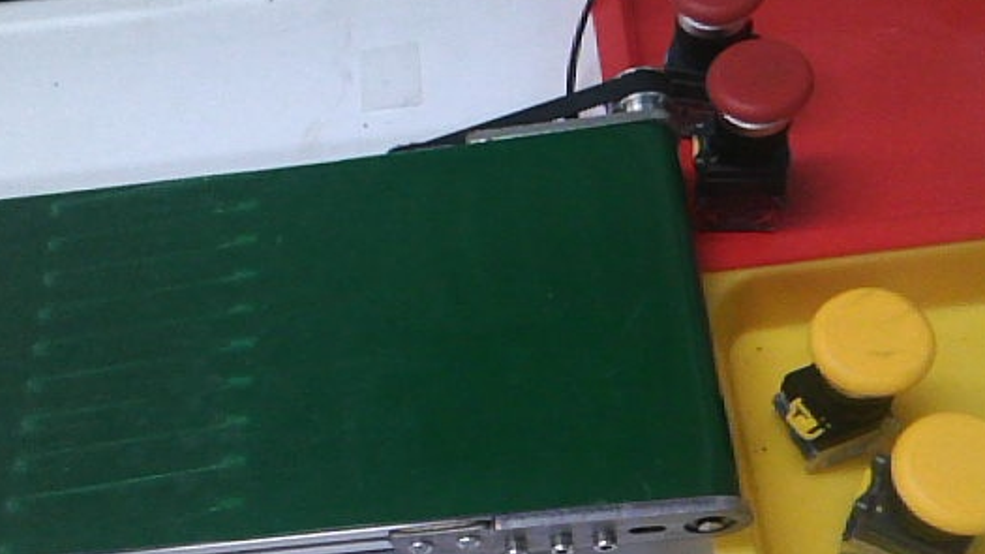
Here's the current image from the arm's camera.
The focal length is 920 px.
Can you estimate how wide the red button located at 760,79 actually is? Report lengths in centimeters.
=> I'd say 3.7cm.
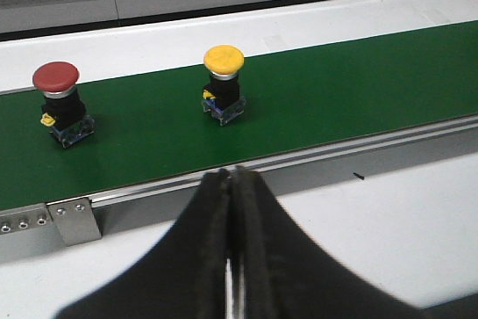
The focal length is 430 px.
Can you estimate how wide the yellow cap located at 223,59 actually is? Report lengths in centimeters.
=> I'd say 3.6cm.
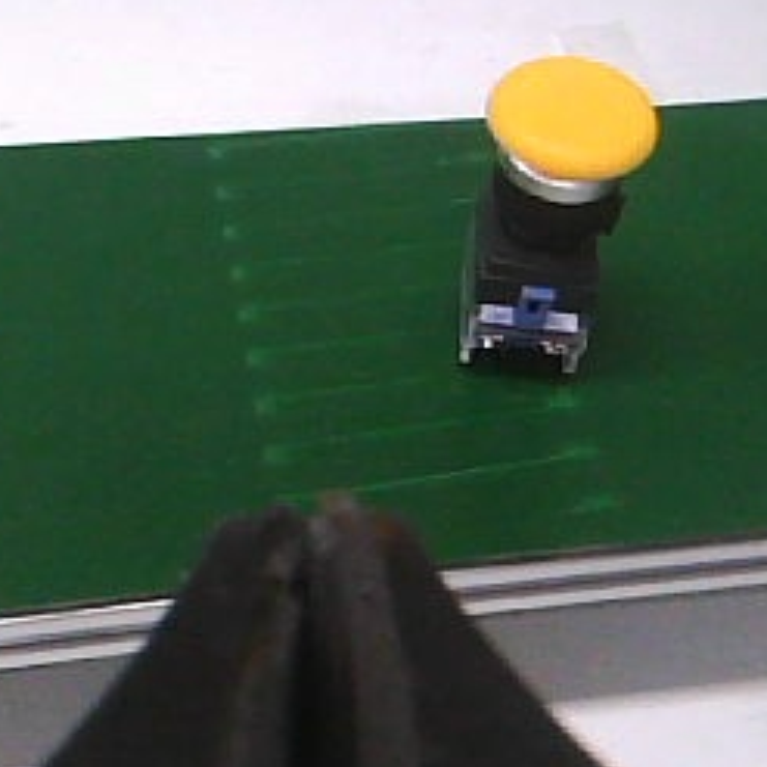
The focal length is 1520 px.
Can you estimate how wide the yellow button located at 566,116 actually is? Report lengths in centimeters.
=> I'd say 3.7cm.
